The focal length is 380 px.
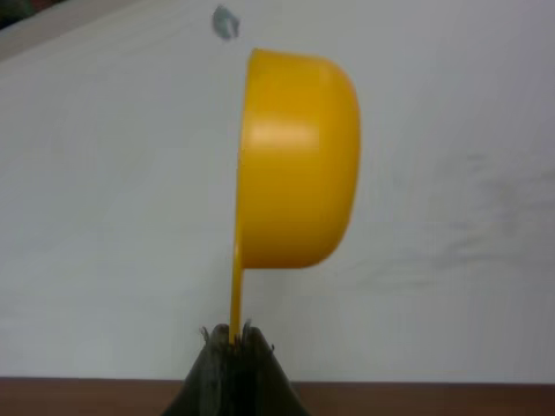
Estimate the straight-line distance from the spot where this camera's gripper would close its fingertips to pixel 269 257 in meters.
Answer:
0.024

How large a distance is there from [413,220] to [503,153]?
71mm

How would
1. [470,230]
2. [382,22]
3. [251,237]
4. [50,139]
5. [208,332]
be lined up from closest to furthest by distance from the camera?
[251,237]
[382,22]
[470,230]
[50,139]
[208,332]

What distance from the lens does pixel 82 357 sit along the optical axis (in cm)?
44.3

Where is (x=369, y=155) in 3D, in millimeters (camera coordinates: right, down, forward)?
(63, -36, 267)

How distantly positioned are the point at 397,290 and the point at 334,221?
23.8 cm

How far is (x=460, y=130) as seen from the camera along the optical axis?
0.819 feet

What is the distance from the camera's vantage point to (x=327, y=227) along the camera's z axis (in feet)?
0.331

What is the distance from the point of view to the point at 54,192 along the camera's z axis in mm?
328

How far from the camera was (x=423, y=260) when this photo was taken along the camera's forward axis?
0.299 meters

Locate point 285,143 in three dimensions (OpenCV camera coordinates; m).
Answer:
(0.002, -0.016, 0.096)

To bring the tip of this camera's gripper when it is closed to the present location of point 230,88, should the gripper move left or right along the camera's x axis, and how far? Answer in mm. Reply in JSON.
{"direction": "left", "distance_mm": 24}

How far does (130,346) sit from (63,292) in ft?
0.315

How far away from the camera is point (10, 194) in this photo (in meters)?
0.340

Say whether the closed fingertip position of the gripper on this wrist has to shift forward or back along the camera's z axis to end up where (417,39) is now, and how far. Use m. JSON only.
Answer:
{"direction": "forward", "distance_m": 0.136}

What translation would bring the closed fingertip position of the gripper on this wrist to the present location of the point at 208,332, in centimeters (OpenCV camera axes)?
(-6.2, 9.3, 28.5)

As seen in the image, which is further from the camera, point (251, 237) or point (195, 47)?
point (195, 47)

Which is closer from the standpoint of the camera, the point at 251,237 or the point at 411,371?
the point at 251,237

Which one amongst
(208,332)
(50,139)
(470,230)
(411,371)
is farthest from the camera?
(208,332)

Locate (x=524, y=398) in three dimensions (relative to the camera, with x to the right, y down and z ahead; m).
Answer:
(0.200, 0.155, 0.325)

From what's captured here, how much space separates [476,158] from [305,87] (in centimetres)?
19.7

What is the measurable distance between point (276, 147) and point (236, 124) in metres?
0.184

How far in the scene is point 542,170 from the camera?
25.4cm

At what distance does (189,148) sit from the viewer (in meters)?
0.286

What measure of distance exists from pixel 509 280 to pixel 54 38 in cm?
38.3

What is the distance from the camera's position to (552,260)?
0.282 m

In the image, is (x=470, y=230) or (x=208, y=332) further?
(x=208, y=332)
